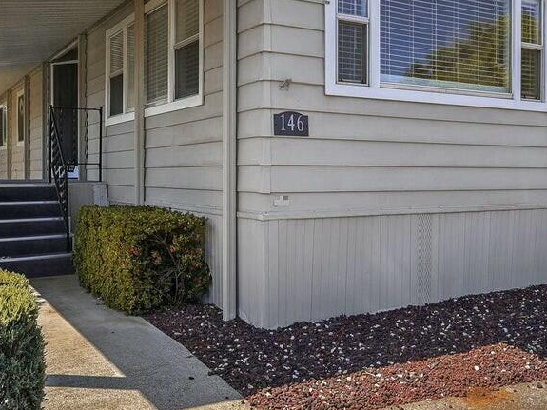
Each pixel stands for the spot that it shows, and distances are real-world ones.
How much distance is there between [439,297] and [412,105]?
5.96 ft

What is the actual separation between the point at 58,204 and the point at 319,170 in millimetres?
5488

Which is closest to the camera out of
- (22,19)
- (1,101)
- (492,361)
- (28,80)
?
(492,361)

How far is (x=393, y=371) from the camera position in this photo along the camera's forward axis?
517 centimetres

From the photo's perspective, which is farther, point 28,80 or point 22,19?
point 28,80

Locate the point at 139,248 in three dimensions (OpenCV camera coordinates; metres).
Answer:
(-1.17, 0.37, 7.00)

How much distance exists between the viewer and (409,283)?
6814 mm

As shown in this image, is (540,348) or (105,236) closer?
(540,348)

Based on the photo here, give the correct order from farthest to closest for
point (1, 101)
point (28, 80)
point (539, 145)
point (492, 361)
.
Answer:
point (1, 101) → point (28, 80) → point (539, 145) → point (492, 361)

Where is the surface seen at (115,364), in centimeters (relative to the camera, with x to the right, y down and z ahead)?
(-108, 111, 558)

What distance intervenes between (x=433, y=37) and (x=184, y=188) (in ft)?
9.54

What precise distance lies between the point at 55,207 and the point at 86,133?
1396mm

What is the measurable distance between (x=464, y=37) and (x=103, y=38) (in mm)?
5708

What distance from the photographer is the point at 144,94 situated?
890 cm

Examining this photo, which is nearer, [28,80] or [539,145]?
[539,145]

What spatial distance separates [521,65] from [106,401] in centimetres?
509

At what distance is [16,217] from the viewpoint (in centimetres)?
1045

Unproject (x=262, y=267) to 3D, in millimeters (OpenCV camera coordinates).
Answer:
(-71, 491, 6144)

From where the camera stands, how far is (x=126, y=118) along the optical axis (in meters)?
9.66

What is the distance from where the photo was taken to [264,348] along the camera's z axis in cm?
573

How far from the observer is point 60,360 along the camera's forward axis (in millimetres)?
5763

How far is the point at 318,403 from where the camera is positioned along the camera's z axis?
4649mm

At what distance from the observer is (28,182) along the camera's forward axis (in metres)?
11.5
